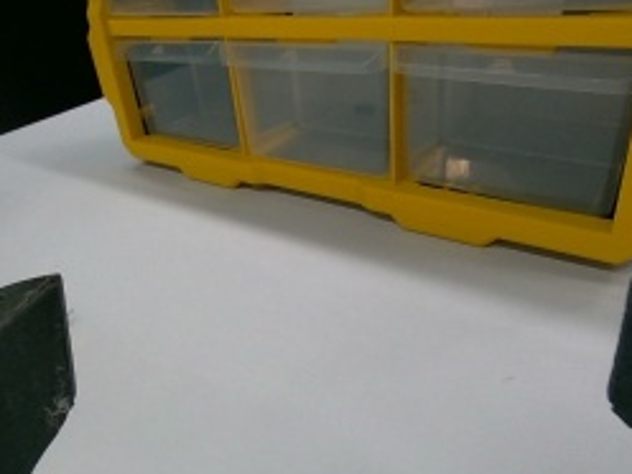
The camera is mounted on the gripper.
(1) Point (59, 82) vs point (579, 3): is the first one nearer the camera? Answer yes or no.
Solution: no
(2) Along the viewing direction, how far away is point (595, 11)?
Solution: 24.4 centimeters from the camera.
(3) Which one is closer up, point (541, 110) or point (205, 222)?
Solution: That would be point (541, 110).
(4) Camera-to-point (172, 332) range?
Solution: Its depth is about 27.2 centimeters.
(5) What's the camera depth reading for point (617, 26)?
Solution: Point (617, 26) sits about 23.6 centimeters away.
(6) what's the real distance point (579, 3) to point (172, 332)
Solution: Looks like 23.8 centimeters.
